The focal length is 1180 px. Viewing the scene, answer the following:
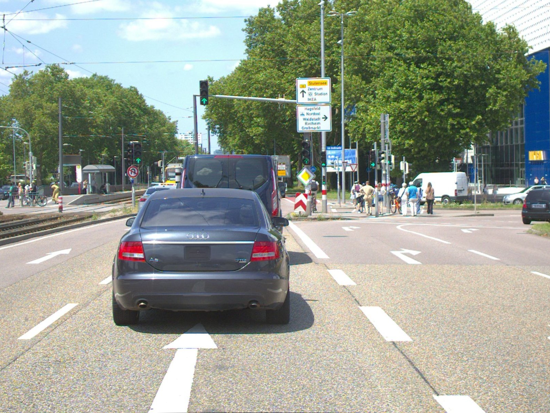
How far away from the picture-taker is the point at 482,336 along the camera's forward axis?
11713 millimetres

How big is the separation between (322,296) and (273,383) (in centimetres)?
666

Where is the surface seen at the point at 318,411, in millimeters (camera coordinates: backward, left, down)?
(-7887, -294, 1363)

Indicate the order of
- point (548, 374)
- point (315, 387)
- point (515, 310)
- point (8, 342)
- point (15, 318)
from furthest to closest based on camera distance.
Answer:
point (515, 310)
point (15, 318)
point (8, 342)
point (548, 374)
point (315, 387)

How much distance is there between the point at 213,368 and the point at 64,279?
8855 millimetres

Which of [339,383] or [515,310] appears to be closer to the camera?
[339,383]

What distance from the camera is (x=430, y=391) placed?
873 cm

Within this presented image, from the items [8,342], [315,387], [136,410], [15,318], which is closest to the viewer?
[136,410]

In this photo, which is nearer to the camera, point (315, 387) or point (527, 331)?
point (315, 387)

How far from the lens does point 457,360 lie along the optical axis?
10123mm

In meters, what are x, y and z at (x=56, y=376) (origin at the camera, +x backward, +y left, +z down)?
(-9.25, 1.72, 1.33)

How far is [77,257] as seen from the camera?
23384mm

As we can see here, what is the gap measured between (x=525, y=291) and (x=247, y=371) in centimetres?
806

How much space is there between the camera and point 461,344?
11.1 m

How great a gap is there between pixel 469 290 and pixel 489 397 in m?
8.30

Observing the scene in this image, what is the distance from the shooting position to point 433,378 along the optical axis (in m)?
9.16

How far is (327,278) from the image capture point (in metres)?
18.4

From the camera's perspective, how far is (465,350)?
1077 centimetres

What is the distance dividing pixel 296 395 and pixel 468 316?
529 cm

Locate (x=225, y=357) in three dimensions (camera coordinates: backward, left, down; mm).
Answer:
(-10244, 429, 1298)

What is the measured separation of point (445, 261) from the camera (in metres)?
22.9

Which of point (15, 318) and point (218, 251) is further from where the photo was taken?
point (15, 318)

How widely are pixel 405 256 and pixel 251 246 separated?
12.8 metres
